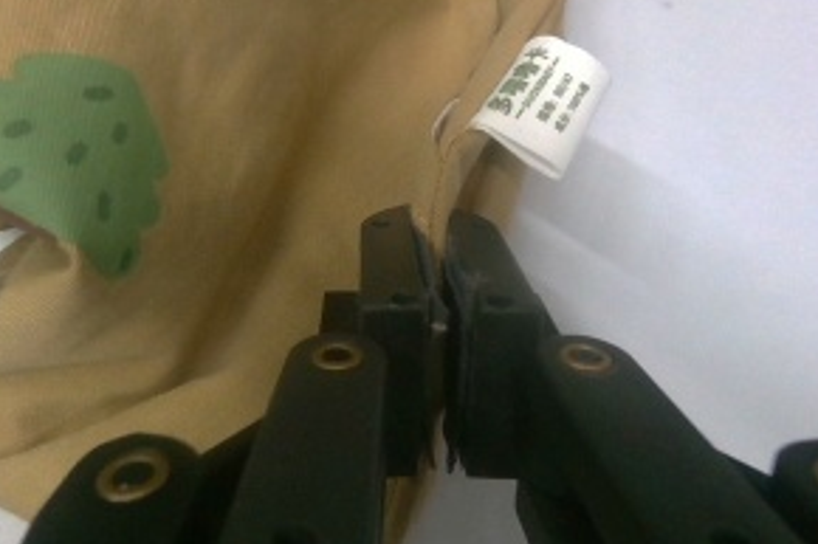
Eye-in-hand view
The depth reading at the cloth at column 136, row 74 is 8 cm.
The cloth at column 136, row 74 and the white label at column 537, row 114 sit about 6 cm from each other.
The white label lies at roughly 9 cm from the camera.
